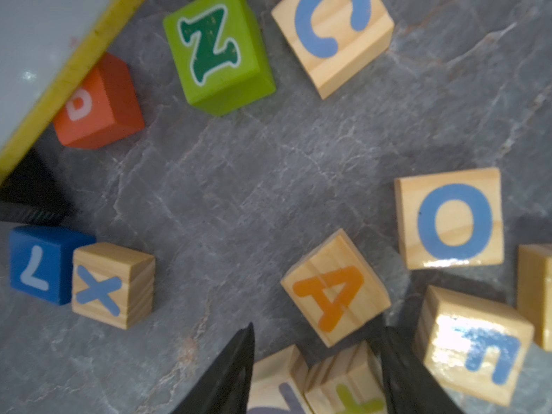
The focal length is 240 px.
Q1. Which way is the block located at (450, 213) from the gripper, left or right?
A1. right

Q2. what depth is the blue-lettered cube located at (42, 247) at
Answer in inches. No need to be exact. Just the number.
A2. 4

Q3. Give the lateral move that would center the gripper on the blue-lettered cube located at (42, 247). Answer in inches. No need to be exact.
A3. left 5

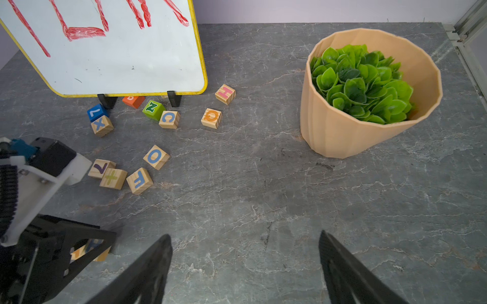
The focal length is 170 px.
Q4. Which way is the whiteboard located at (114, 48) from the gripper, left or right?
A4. left

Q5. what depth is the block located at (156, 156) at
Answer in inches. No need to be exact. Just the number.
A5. 12

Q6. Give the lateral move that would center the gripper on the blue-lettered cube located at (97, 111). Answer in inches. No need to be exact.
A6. left 12

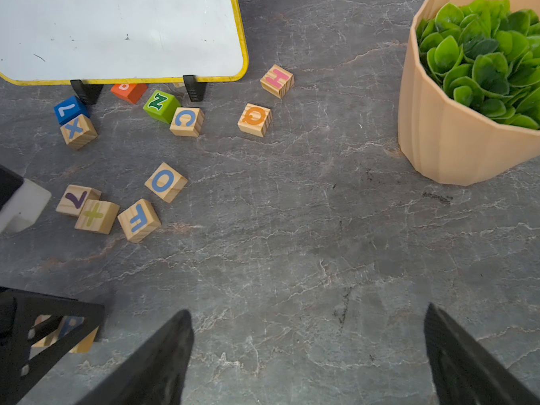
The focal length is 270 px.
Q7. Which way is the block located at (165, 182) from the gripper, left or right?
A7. left

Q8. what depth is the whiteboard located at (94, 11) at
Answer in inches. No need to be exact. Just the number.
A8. 11

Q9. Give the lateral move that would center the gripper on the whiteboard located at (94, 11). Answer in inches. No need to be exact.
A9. left 9

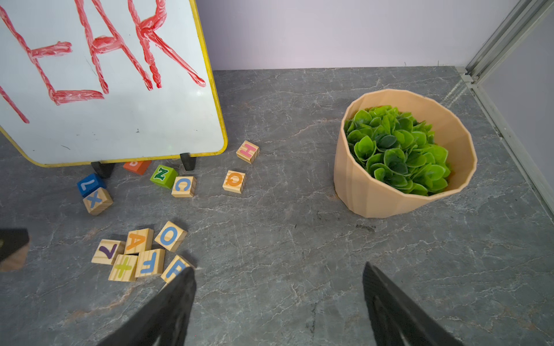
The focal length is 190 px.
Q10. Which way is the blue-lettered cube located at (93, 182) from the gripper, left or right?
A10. left

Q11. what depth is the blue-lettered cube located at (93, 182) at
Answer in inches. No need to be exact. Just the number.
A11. 13

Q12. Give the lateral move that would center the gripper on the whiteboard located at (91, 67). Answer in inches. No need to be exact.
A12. left 10

